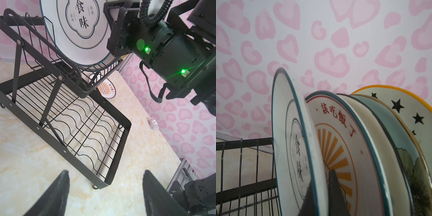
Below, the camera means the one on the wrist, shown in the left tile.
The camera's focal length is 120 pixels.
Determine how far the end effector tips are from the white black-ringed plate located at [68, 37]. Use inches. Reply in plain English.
roughly 12.5 inches

